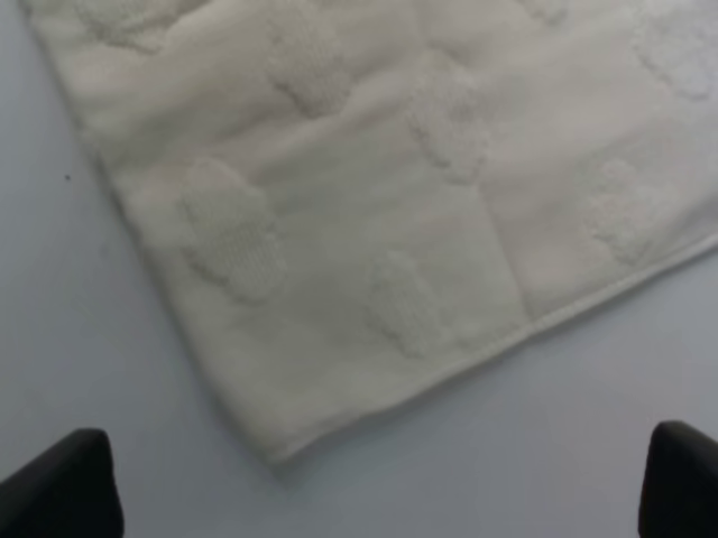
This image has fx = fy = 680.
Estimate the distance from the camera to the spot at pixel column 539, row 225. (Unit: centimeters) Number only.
26.4
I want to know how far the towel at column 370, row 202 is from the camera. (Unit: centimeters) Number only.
25.3
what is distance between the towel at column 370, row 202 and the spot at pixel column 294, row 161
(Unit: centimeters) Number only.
3.2
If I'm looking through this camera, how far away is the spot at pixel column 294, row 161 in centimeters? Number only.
24.8
